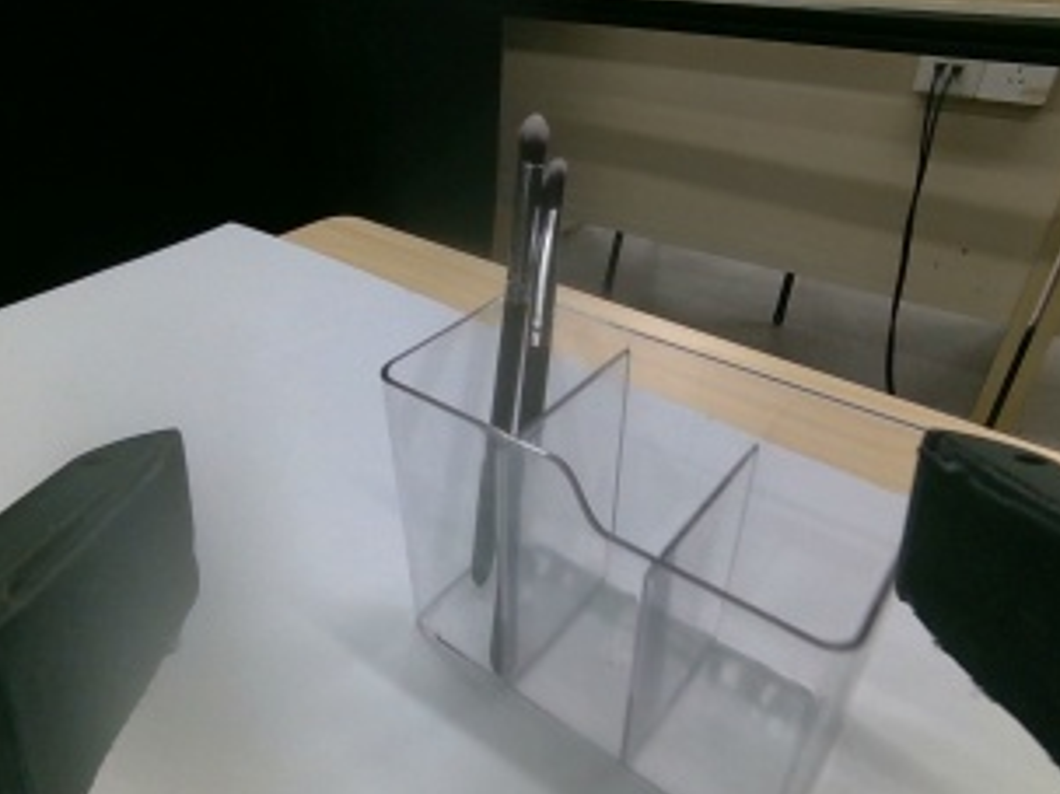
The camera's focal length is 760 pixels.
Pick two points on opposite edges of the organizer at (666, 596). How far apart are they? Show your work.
Real span: about 11.3 cm
Edges: (552, 716), (682, 346)
Span in the image = sqrt((682 - 552)^2 + (716 - 346)^2) = 392 px
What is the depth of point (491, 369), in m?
0.232
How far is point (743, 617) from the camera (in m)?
0.154
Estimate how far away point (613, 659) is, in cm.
19.0
